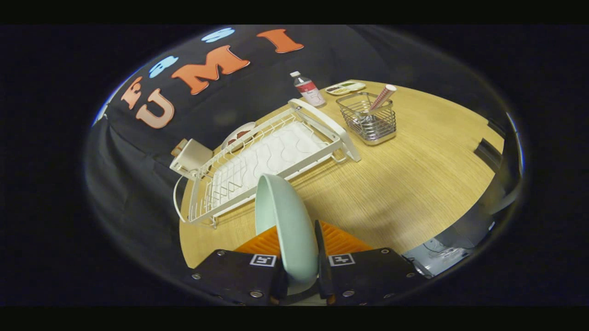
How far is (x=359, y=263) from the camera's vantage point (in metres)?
0.060

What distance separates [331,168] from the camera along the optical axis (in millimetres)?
278

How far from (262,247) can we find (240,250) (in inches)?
0.62

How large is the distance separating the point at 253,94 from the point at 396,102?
64.1 cm

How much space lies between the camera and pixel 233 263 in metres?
0.062

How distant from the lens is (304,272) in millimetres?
74

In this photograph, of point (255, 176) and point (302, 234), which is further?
point (255, 176)

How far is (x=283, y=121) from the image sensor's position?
49.9 cm

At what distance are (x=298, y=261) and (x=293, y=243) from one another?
14 millimetres

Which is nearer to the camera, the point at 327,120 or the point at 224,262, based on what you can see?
the point at 224,262

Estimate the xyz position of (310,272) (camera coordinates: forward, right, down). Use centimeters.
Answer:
(7.5, 0.8, 7.4)

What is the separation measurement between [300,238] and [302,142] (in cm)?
31.5

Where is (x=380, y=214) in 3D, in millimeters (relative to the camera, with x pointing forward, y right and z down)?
(185, 118, 71)

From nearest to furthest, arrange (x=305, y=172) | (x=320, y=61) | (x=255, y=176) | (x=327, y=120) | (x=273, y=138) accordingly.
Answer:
(x=327, y=120)
(x=305, y=172)
(x=255, y=176)
(x=273, y=138)
(x=320, y=61)

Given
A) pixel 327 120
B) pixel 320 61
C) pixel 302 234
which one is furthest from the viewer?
pixel 320 61

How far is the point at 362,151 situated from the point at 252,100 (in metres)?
0.653

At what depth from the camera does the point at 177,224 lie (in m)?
0.743

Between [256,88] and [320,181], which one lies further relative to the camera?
[256,88]

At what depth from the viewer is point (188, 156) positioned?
0.488 meters

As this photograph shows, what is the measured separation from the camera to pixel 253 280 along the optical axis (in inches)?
1.96

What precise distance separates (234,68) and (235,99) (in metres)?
0.195

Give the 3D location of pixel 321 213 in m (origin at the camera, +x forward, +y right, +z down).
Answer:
(0.233, 0.037, 0.078)

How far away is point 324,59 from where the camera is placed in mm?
555
